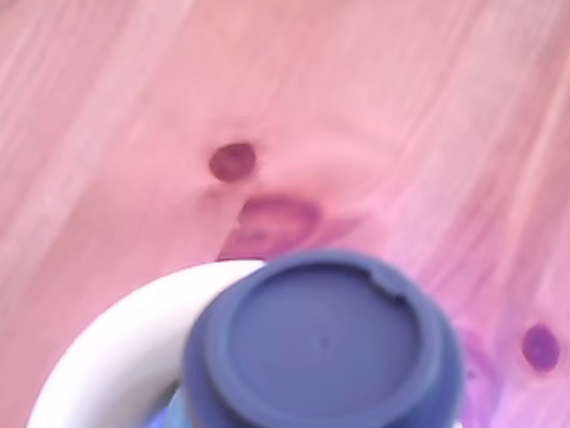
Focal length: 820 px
Under 10 centimeters from the camera, point [91, 8]? Yes or no? -> no
Let me know the depth of the black coffee capsule at [323, 370]. -> About 10.2 centimeters from the camera.
I need the actual distance from point [279, 79] to the black coffee capsule at [323, 370], not the on-screen one. -> Somewhere around 18.1 centimeters.
How far does point [285, 71] sit from point [321, 73]? -> They're about 1.2 centimeters apart.
From the camera, how far is point [213, 184]? -> Roughly 25.5 centimeters from the viewpoint.
Estimate the real-world distance between point [91, 8] and point [213, 184]. -> Looks like 7.6 centimeters.
